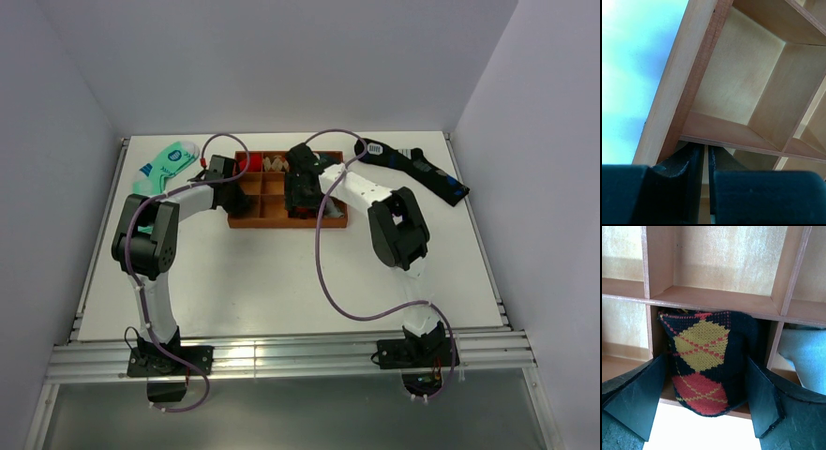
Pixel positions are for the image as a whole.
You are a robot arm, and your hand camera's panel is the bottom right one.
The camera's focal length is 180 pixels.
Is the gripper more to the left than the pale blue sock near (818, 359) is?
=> Yep
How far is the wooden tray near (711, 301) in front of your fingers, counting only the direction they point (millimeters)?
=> Roughly 17 millimeters
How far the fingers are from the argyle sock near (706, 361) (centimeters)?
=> Roughly 3 centimeters
